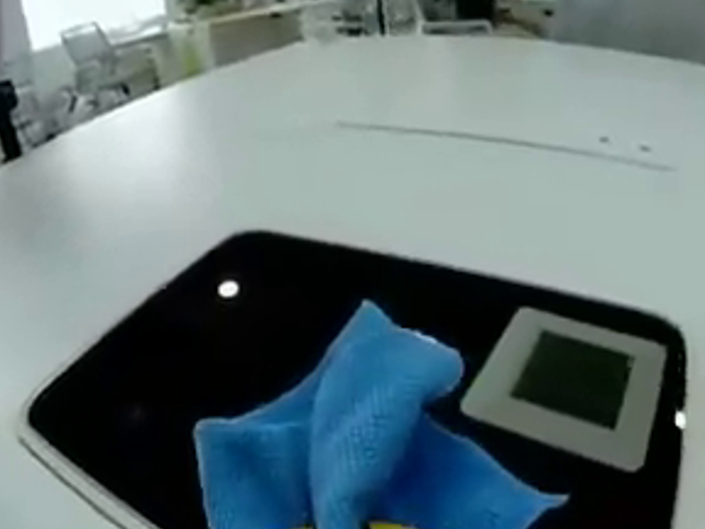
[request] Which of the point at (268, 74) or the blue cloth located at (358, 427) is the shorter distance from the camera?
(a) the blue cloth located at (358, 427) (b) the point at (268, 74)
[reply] a
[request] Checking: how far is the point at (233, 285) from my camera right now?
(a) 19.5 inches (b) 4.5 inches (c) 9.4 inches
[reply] c
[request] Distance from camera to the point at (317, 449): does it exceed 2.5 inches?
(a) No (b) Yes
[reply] b
